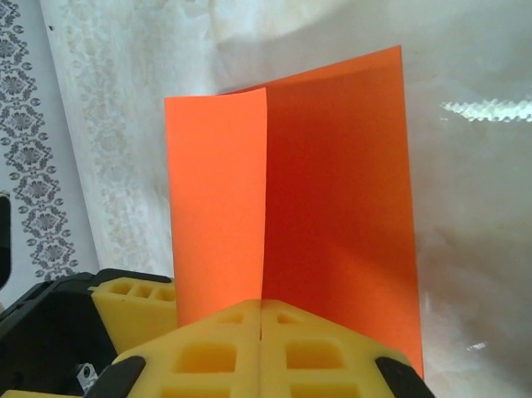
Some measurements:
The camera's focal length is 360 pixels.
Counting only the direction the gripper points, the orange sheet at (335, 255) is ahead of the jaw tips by 2.3 cm.
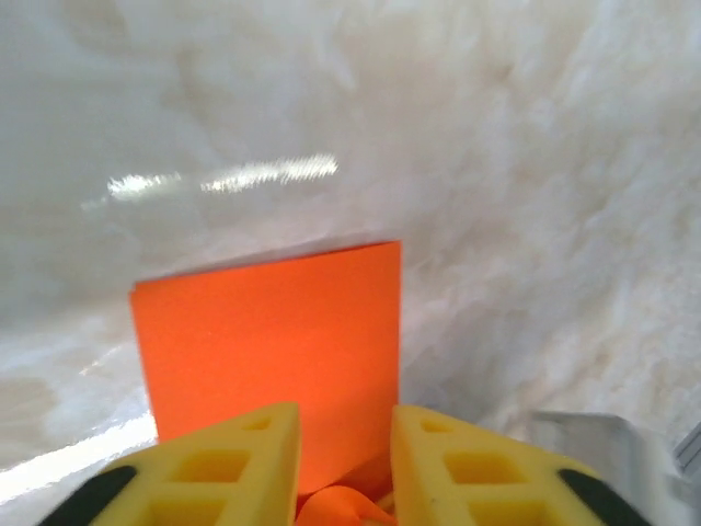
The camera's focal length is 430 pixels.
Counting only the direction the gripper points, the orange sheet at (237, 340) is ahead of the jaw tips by 4.5 cm.
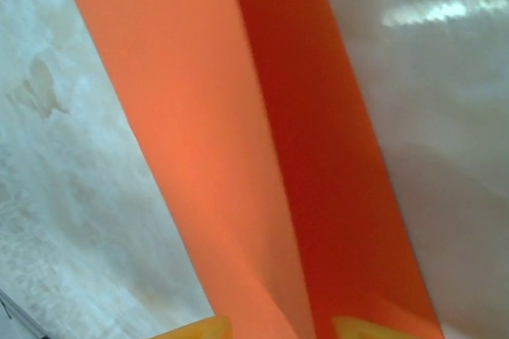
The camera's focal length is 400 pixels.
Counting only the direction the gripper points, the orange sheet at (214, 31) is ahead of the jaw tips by 3.1 cm.
